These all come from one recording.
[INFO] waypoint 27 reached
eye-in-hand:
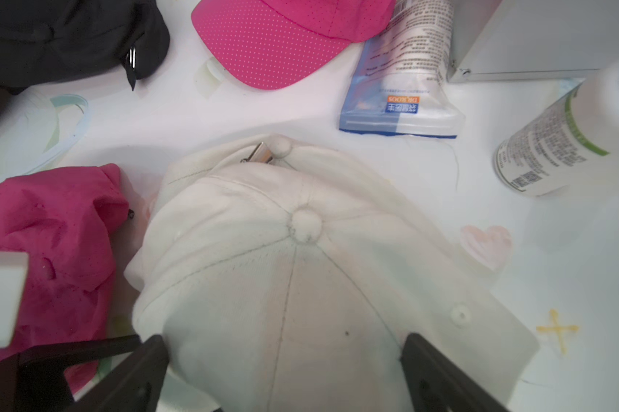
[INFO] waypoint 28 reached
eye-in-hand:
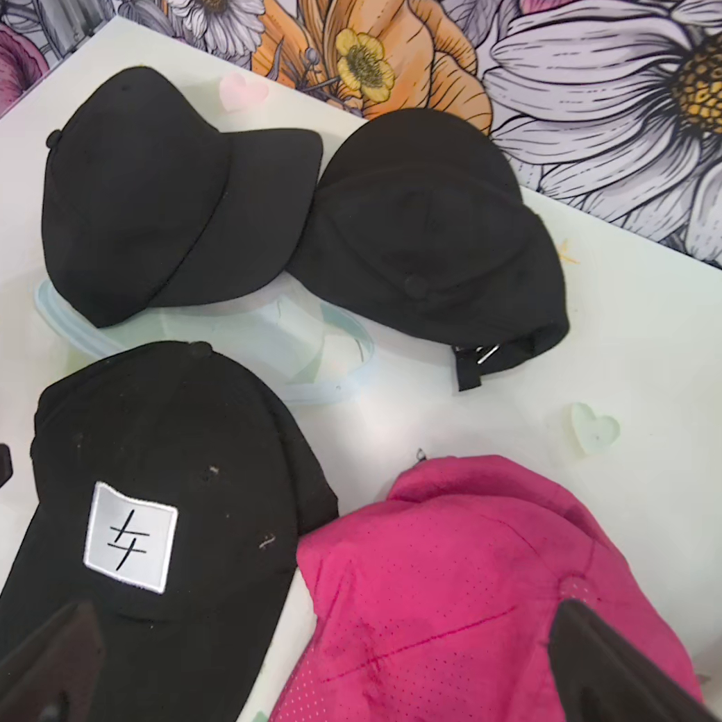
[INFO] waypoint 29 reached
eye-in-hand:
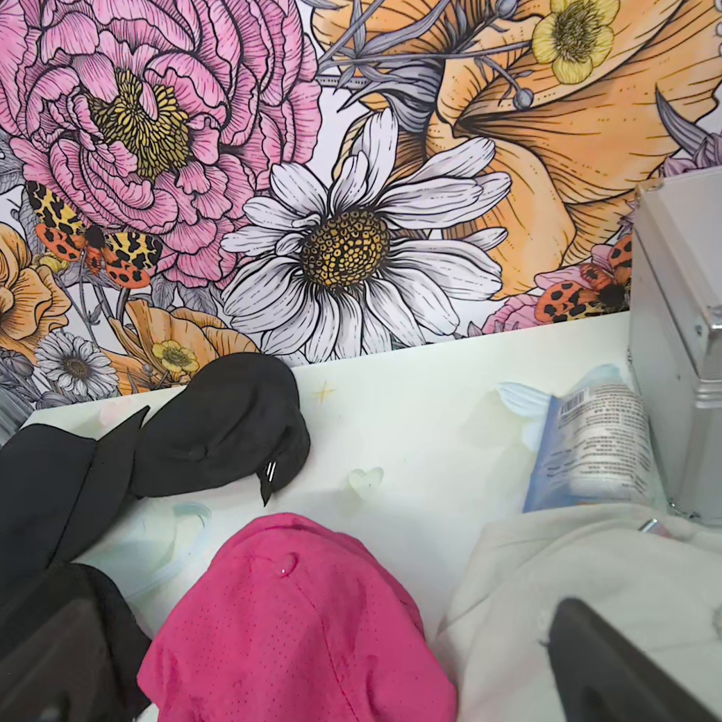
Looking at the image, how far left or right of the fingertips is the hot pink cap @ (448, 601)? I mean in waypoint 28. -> Maybe 61 mm to the right.
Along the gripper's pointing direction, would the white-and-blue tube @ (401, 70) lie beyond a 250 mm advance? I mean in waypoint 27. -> no
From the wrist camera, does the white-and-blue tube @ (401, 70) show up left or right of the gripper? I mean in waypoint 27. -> It's right for the white-and-blue tube @ (401, 70).
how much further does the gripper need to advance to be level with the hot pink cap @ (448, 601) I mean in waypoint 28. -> 95 mm or so.
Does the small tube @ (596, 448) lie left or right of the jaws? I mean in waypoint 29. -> right
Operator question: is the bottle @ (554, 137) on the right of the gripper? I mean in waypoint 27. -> yes
